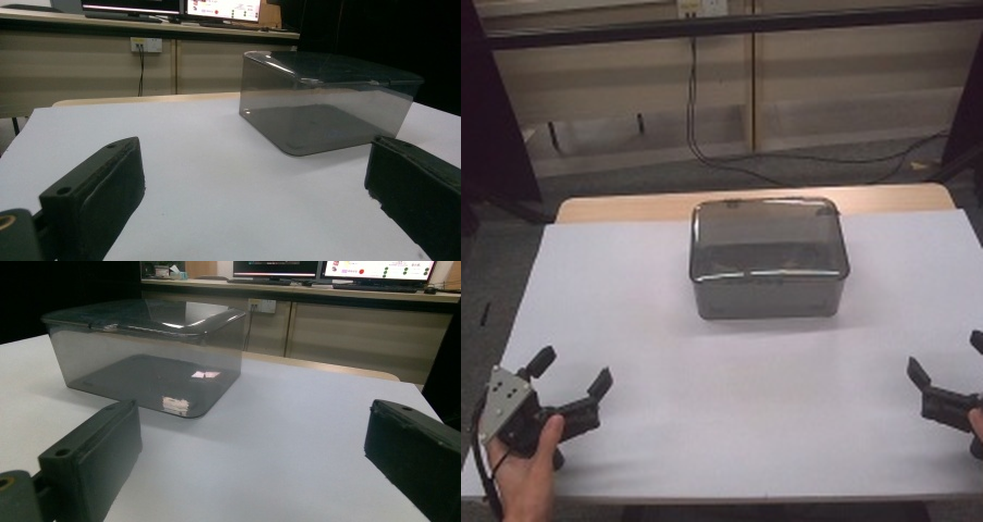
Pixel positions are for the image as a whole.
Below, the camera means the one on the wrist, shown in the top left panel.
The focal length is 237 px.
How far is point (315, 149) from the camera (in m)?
0.309
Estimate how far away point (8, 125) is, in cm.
153.1
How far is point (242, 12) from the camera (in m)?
1.799
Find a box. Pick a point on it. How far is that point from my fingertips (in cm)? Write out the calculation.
Where the fingertips would meet: pixel (250, 146), depth ≈ 11.4 cm
Box: pixel (325, 100), depth ≈ 27.5 cm
Forward = object depth - fingertip depth = 27.5 - 11.4 = 16.1 cm
Right of the fingertips ≈ 10.1 cm
Down from the fingertips ≈ -4.3 cm
Distance = √(forward² + right² + down²) = √(16.1² + 10.1² + (-4.3)²) = 19.5 cm
